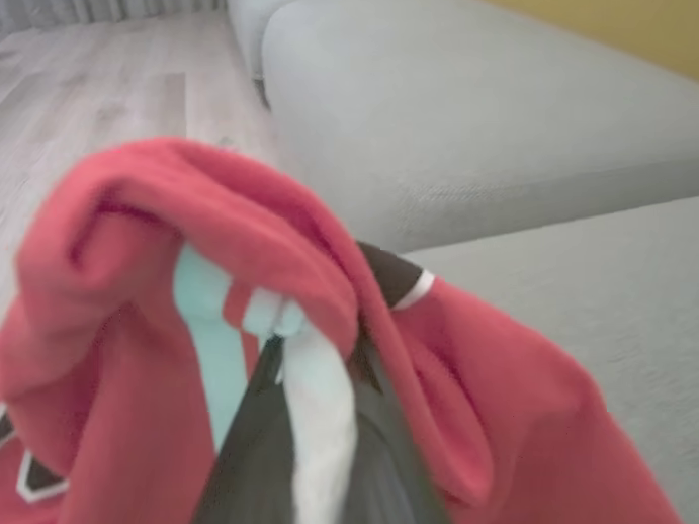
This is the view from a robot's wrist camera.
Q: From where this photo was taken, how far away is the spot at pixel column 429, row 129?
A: Around 60.8 cm.
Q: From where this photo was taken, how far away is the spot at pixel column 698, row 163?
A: Around 60.0 cm.
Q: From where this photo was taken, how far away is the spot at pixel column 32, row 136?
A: Around 153.7 cm.
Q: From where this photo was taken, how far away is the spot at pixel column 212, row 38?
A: Around 243.5 cm.
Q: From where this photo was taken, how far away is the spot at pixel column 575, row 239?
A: Around 39.0 cm.
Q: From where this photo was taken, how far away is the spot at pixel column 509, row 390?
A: Around 11.6 cm.
